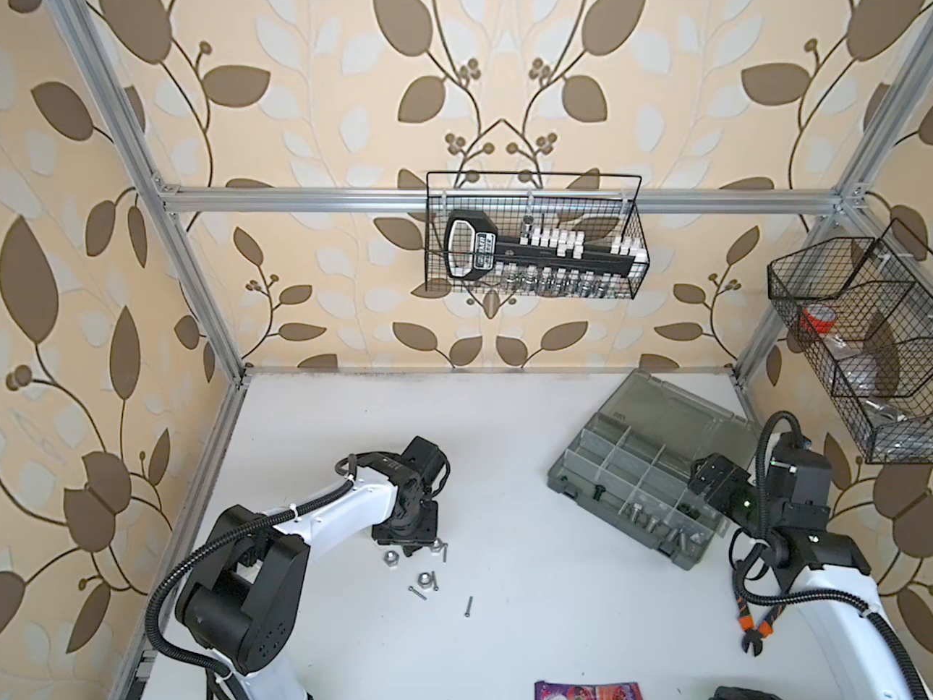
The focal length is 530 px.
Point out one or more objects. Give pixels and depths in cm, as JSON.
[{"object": "grey plastic organizer box", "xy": [644, 447], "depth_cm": 106.5}, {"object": "orange black pliers", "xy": [754, 634], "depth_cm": 84.4}]
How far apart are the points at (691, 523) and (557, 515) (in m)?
0.230
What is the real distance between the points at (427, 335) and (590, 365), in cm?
39.2
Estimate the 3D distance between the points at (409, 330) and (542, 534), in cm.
52.7
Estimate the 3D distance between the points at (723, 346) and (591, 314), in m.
0.329
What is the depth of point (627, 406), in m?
1.164
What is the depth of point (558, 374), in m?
1.221
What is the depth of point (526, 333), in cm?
118.4
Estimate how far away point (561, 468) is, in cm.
105.1
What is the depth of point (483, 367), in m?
1.264
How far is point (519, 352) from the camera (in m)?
1.230
